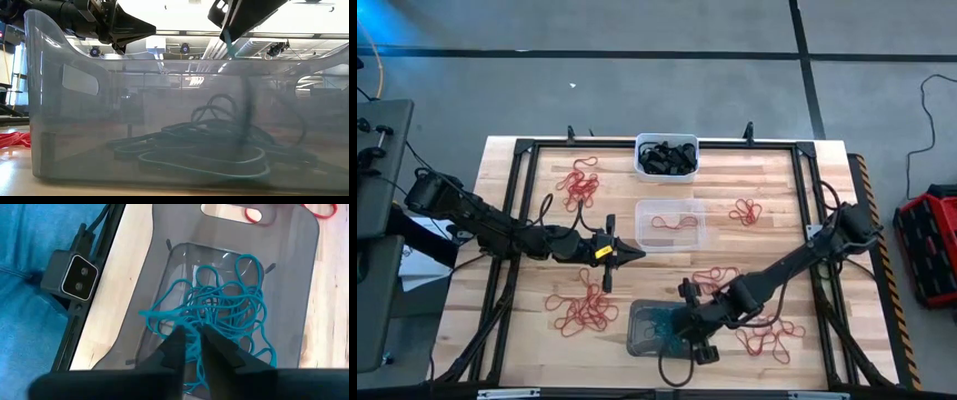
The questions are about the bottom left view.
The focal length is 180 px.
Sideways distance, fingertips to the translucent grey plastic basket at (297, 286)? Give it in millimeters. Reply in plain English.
Maybe 131 mm to the right.
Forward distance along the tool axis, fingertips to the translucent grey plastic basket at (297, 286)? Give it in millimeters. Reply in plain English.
The translucent grey plastic basket at (297, 286) is 107 mm ahead.
